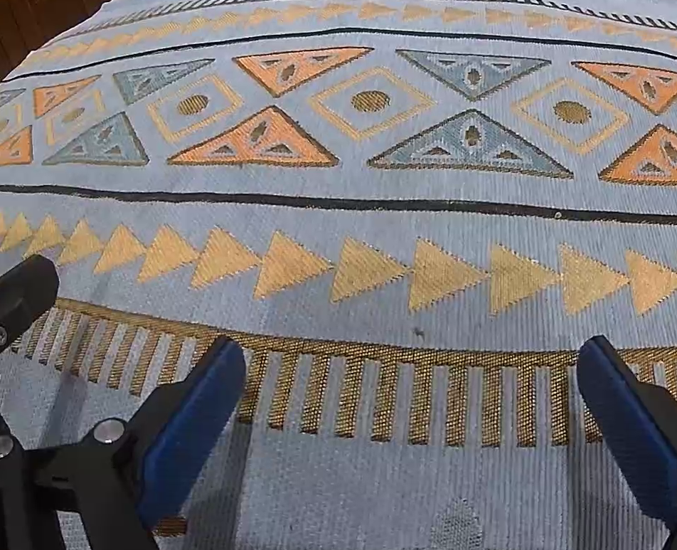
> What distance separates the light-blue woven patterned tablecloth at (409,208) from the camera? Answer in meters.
Close to 0.165 meters.
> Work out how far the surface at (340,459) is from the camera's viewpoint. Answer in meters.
Somewhere near 0.120 meters.
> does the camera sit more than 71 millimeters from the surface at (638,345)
yes
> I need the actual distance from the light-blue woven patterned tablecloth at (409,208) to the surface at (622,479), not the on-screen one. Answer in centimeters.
Around 12.3 centimeters, point to point.
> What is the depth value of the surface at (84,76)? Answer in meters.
That's 0.271 meters.
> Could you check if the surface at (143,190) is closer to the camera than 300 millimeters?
yes
